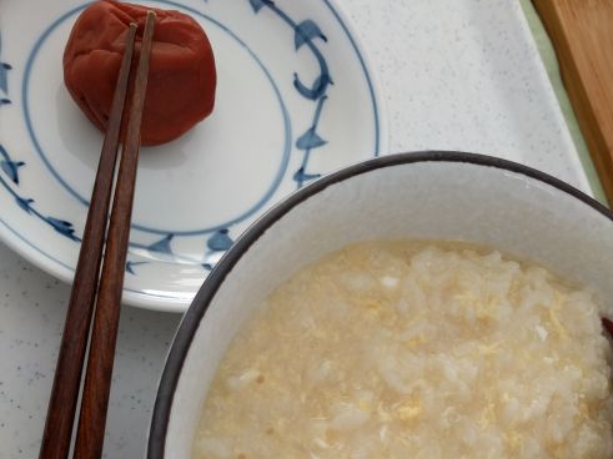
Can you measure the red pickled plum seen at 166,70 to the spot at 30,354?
~7.2 centimeters
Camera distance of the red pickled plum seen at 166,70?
~35.1 centimeters
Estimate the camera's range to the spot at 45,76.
~35.8 centimeters
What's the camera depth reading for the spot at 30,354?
~34.6 centimeters
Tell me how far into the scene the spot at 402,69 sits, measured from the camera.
~41.1 centimeters
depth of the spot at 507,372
~33.8 centimeters
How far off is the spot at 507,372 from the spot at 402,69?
~11.1 centimeters
